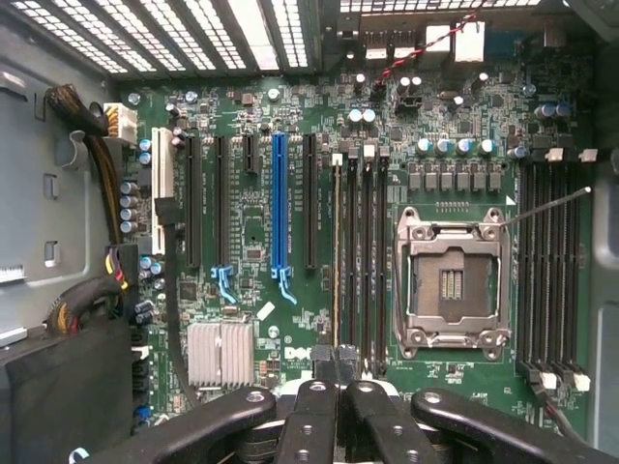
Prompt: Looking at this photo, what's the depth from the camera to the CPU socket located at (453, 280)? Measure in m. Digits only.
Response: 0.26

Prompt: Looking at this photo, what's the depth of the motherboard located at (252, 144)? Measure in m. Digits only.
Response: 0.26

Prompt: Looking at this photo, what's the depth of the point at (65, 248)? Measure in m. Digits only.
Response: 0.23

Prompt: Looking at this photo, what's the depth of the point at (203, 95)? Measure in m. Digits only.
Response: 0.27

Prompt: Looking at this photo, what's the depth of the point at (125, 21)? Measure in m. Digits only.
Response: 0.19

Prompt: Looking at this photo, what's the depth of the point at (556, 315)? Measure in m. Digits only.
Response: 0.25

